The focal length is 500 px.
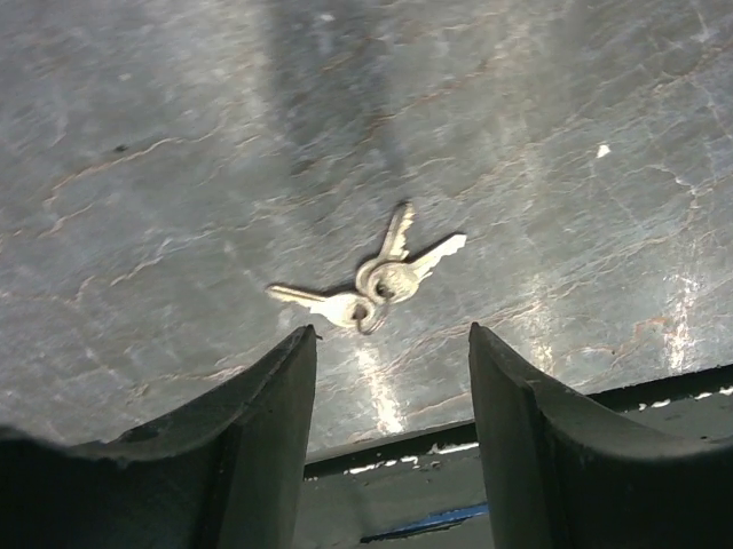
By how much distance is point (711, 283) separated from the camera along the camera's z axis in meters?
0.190

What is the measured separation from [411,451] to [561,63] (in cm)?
18.7

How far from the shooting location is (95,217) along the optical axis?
0.543 feet

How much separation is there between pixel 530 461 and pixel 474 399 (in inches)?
2.06

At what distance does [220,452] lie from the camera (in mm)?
67

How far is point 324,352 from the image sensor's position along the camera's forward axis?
0.204 meters

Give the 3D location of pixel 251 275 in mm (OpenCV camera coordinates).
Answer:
(-41, 0, 181)

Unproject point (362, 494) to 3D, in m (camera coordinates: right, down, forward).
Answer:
(-0.002, 0.118, 0.264)

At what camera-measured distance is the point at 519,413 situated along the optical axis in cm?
8.4

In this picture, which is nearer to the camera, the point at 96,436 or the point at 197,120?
the point at 197,120

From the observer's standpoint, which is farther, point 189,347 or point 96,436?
point 96,436

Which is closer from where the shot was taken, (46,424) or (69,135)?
(69,135)

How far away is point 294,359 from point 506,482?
0.052 metres

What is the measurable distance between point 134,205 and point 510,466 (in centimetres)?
13.7

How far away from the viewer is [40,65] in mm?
138

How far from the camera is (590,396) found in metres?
0.231

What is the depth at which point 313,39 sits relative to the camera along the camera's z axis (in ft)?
0.445
